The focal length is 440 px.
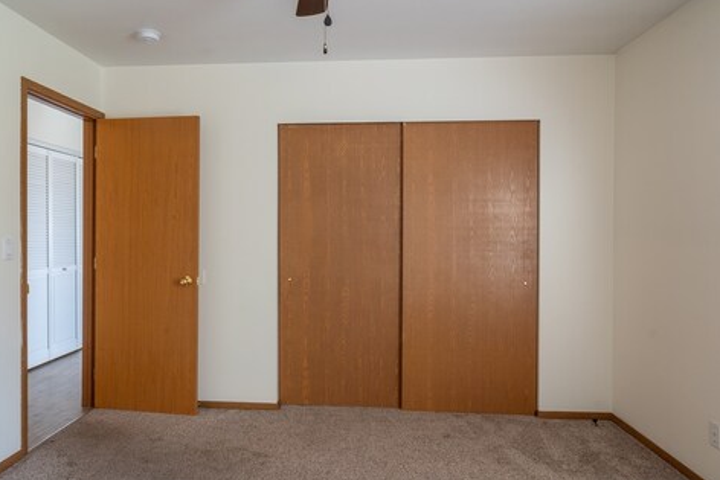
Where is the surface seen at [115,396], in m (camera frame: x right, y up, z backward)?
(-1.71, -1.09, -2.88)

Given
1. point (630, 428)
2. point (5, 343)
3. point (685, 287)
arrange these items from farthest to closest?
point (630, 428) → point (685, 287) → point (5, 343)

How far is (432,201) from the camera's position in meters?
3.07

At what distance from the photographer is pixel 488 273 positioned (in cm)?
310

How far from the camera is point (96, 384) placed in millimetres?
2890

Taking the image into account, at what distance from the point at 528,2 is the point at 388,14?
71cm

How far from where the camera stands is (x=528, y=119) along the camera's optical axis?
3110 mm

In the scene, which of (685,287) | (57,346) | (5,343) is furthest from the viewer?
(57,346)

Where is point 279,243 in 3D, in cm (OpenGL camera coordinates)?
(-58, -2, -306)

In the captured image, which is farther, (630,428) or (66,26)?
(630,428)

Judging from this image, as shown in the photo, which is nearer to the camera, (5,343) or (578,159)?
(5,343)

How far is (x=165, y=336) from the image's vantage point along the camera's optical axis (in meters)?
2.86

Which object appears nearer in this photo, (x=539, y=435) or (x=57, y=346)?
(x=539, y=435)

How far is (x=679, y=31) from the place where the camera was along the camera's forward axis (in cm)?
254

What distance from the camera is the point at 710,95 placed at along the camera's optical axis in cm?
234

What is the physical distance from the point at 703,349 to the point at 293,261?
90.5 inches

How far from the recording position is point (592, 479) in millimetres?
2389

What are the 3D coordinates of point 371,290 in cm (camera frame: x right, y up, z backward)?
(6, -35, -309)

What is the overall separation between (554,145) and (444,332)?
4.81 feet

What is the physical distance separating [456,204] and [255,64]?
172 centimetres

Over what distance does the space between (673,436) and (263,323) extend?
2460 millimetres

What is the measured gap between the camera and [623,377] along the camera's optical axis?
3.04 metres

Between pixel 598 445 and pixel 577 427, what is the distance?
241 millimetres
